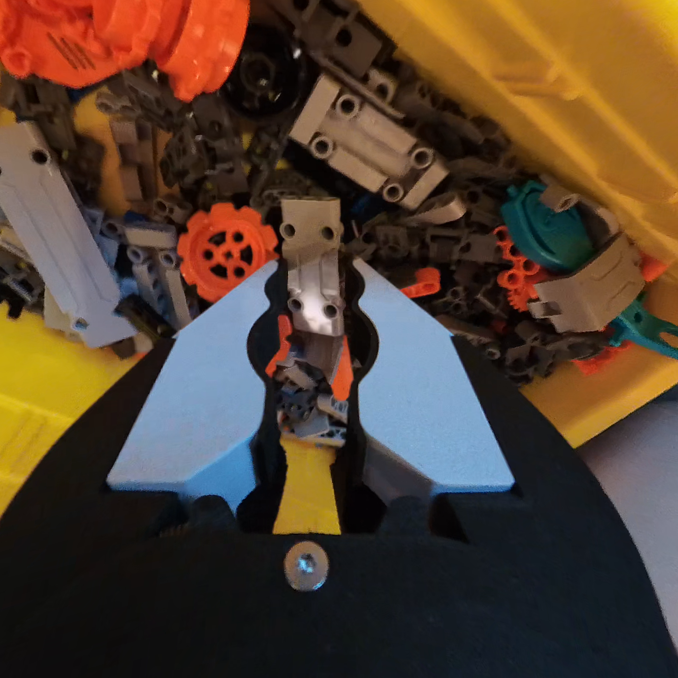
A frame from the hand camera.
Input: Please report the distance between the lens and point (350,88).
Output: It's 12.1 centimeters away.
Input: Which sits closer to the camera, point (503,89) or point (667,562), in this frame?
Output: Going with point (503,89).
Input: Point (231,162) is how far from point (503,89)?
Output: Roughly 9.0 centimeters in a straight line.
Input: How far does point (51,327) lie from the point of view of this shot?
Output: Roughly 16.7 centimeters from the viewpoint.
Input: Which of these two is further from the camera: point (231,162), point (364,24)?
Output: Point (231,162).
